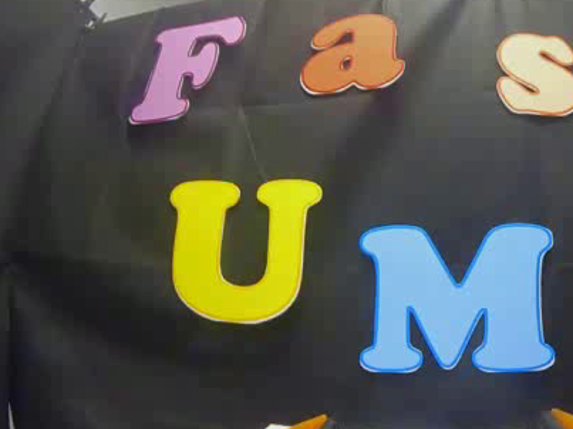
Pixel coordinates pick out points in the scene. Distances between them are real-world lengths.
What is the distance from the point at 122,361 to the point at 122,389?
6.5cm

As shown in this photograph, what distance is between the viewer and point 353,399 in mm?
717

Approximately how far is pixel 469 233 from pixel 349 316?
26.0cm

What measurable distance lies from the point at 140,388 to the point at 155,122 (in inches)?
24.31

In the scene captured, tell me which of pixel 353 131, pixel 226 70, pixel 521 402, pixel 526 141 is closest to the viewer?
pixel 521 402

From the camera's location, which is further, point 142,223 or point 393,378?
point 142,223

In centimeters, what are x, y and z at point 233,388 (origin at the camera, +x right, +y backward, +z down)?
(-11.2, -78.1, 34.7)

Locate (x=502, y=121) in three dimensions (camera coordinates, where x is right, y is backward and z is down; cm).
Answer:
(39.1, -78.5, -20.7)

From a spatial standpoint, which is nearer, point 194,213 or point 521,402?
point 521,402

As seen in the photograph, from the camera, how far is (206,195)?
0.895 meters

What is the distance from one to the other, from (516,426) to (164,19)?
131.8 cm

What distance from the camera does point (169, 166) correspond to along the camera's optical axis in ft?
3.088

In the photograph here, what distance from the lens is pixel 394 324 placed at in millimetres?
726

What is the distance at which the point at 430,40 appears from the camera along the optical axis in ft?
2.925

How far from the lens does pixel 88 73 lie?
1.107 meters

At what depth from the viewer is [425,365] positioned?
2.278ft

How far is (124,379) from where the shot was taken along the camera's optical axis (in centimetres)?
83.2

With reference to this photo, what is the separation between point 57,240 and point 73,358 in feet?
0.912

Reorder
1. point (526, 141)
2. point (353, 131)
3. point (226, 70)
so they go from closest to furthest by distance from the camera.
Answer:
point (526, 141), point (353, 131), point (226, 70)

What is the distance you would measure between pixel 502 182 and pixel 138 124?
0.776 metres

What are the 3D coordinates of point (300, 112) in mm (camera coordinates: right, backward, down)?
(20, -917, -231)

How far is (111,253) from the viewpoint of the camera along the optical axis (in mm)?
904
